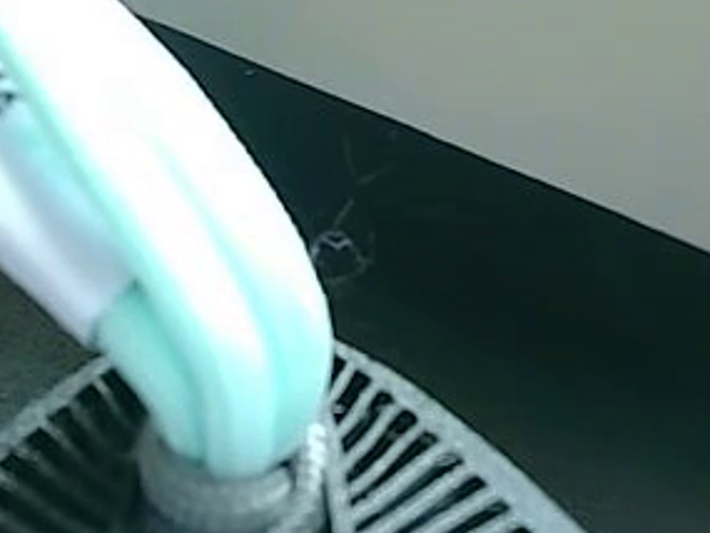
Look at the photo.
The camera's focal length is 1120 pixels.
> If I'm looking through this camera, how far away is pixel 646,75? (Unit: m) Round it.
0.41 metres
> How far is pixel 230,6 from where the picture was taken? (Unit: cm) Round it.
49 centimetres
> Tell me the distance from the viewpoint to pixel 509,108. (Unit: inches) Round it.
18 inches
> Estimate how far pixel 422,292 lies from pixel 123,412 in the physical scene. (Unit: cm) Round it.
36 centimetres
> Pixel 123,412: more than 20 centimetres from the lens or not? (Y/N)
N
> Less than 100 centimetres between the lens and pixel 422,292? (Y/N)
Y
